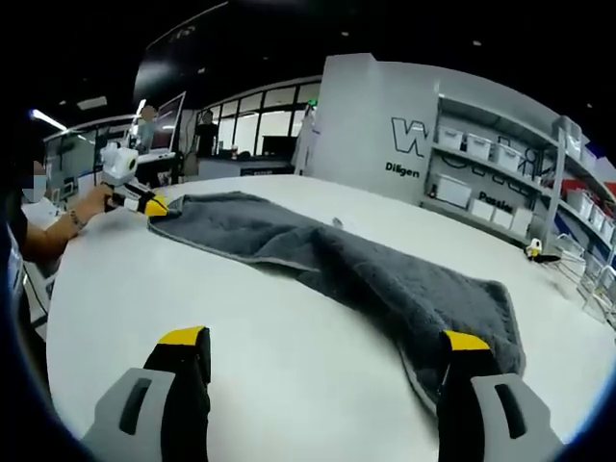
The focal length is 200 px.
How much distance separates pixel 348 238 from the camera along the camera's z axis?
0.38m

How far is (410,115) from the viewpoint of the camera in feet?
6.87

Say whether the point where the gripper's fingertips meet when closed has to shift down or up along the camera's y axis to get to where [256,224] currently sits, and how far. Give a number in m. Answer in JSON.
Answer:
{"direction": "up", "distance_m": 0.080}

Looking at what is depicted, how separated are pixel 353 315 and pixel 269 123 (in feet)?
15.62

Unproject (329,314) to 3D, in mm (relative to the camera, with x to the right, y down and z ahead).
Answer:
(11, 75, 198)

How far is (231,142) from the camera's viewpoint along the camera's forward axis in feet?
15.72

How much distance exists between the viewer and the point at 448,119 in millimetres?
1821

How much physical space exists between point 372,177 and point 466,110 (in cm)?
158.3

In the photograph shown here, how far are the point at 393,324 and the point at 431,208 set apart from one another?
2435 millimetres

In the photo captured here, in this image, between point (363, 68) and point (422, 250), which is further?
point (363, 68)

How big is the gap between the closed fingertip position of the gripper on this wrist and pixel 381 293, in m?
0.07

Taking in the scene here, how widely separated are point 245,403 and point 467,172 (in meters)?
2.77

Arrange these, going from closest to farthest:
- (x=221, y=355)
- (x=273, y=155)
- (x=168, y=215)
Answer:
(x=221, y=355) < (x=168, y=215) < (x=273, y=155)

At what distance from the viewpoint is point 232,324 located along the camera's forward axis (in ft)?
0.53

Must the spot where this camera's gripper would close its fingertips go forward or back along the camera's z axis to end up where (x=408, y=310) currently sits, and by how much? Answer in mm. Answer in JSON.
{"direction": "forward", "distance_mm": 31}

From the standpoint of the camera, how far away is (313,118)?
2539mm

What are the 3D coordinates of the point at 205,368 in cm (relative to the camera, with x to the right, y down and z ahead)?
(-5.2, 5.8, 6.9)

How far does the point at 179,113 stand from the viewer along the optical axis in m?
0.51

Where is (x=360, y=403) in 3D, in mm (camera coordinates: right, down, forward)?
(30, 117, 109)

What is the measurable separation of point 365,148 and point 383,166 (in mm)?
360

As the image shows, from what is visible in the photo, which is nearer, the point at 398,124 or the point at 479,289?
the point at 479,289

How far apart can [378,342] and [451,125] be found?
2758mm

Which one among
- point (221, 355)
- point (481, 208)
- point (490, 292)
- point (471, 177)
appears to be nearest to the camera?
point (221, 355)

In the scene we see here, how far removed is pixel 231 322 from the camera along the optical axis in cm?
16.4

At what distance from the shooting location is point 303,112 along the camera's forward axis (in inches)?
135.70

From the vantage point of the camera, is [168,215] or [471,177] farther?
[471,177]

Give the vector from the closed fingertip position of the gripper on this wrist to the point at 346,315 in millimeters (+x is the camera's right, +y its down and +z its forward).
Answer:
(18, 22, 72)
